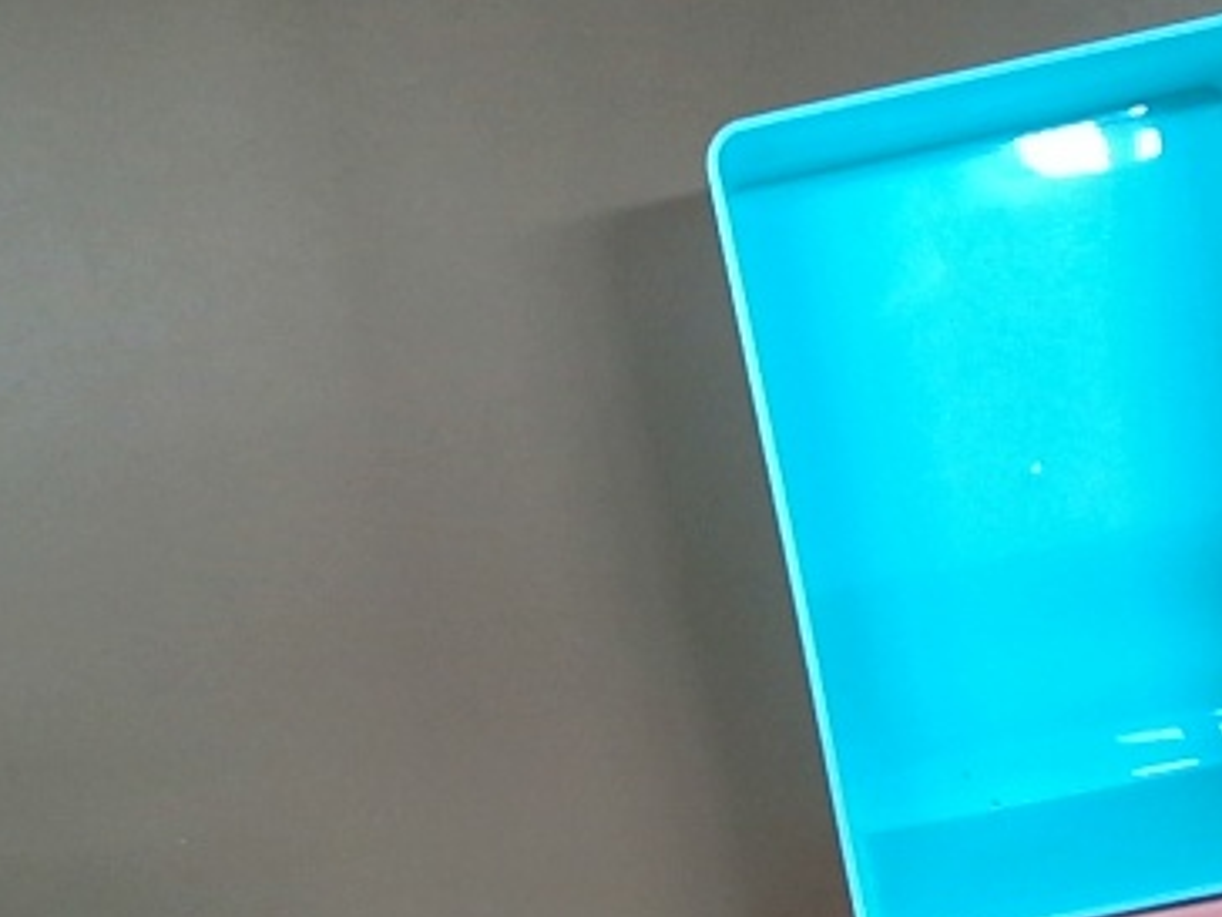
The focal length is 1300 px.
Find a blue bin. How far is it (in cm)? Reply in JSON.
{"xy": [1075, 307], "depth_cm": 56.8}
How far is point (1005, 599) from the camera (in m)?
0.582
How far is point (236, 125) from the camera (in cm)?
57.1
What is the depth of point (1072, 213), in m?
0.564
